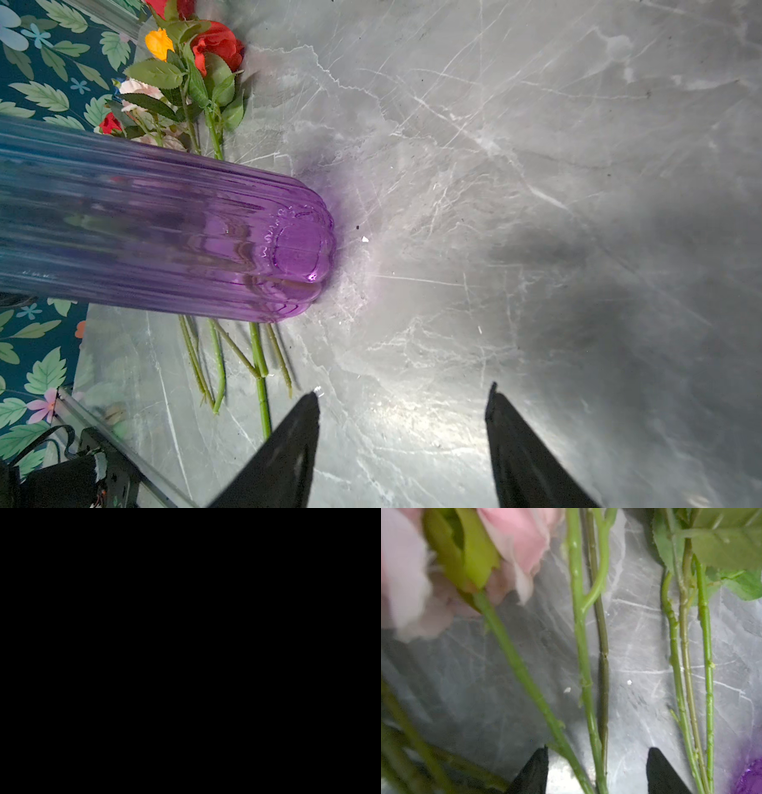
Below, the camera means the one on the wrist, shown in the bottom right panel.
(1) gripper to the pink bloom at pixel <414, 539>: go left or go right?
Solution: That's left.
